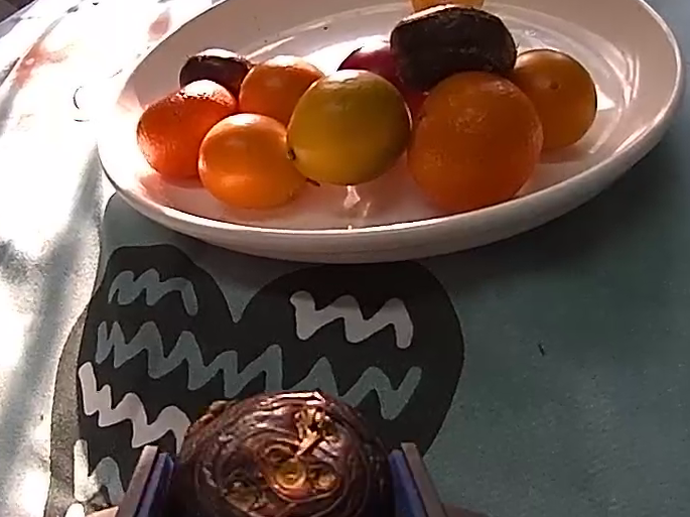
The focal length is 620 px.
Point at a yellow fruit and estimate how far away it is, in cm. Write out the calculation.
Location: (352, 119)
Endpoints: (288, 127), (410, 127)
Size in pixels = 410 - 288 = 122 px
Physical size ≈ 4.0 cm
Depth = focal length · physical size / size in pixels = 620 · 4.0 / 122 = 20.3 cm
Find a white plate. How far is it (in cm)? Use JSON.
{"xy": [312, 14], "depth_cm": 33.4}
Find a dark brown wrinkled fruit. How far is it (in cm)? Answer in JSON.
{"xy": [279, 496], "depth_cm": 10.7}
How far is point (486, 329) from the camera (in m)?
0.18
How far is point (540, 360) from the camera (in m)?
0.17
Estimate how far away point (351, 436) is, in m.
0.12
